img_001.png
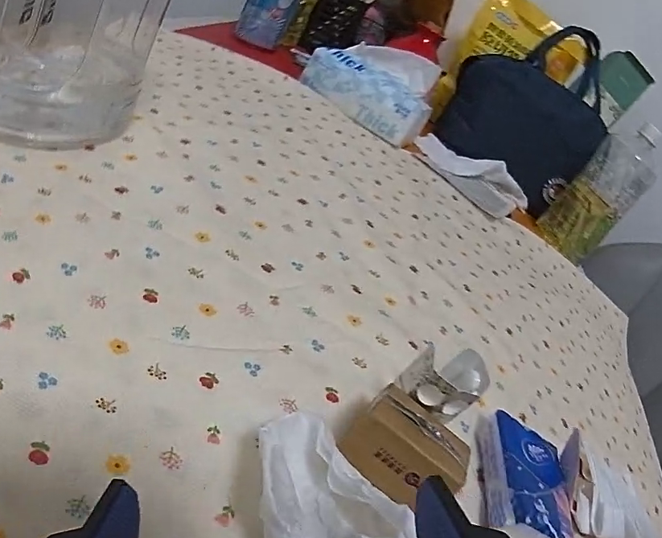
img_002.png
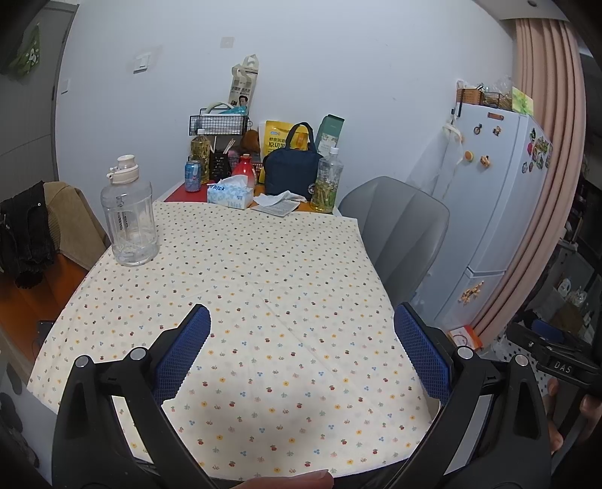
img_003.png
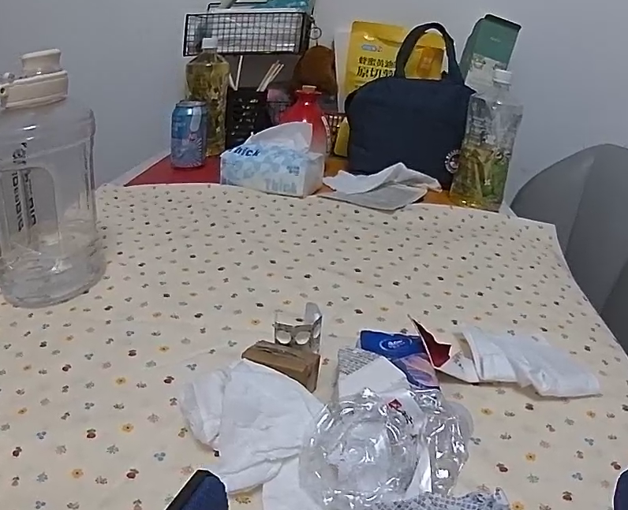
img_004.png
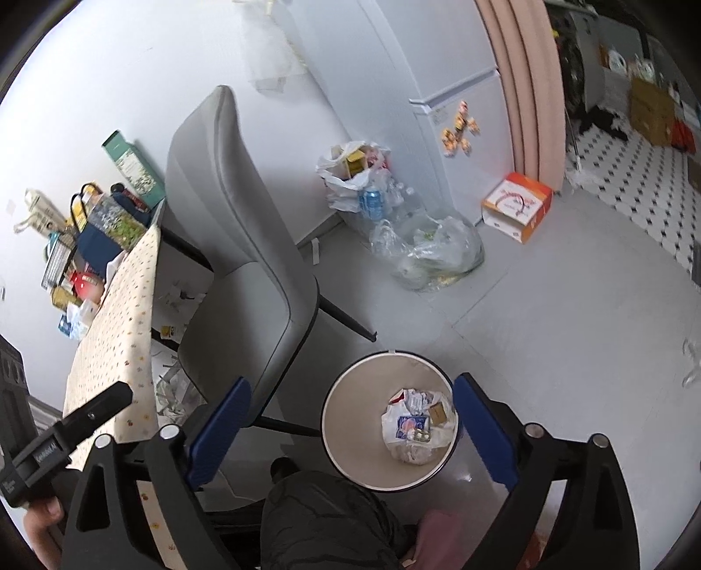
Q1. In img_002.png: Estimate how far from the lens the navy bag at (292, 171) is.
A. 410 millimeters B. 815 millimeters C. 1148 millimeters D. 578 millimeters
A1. B

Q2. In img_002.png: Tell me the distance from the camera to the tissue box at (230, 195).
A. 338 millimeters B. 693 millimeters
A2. B

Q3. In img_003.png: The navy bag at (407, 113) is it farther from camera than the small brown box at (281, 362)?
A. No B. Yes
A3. B

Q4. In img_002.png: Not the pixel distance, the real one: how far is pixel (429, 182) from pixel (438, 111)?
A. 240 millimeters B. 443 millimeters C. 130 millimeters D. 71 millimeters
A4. B

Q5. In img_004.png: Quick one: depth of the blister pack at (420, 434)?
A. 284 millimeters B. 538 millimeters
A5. B

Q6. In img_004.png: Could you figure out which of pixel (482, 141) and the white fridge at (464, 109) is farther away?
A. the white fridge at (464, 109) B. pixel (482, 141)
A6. B

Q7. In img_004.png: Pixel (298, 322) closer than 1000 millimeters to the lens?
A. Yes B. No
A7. A

